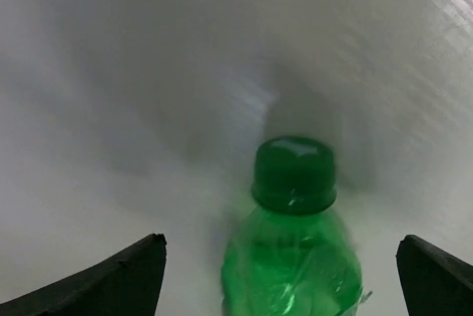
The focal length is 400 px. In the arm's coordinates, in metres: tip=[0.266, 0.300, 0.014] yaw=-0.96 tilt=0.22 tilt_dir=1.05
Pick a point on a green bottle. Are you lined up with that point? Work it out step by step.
Green bottle: at (293, 286)
Spot straight below the gripper: (280, 240)
Gap right in the picture ≈ 0.005 m
Gap up in the picture ≈ -0.010 m
Picture right, in the arm's axes = (cos(yaw), sin(yaw)) = (cos(-0.96), sin(-0.96)) = (0.574, -0.819)
Picture up, in the arm's axes = (-sin(yaw), cos(yaw)) = (0.819, 0.574)
Move = gap right × picture right + gap up × picture up = 0.005 × (0.574, -0.819) + (-0.010) × (0.819, 0.574) = (-0.005, -0.010) m
Goal = tip + move = (0.266, 0.300) + (-0.005, -0.010) = (0.261, 0.290) m
Distance to move = √((-0.005)² + (-0.010)²) = 0.011 m
Lined up (within 0.02 m)? 0.011 < 0.02, so yes
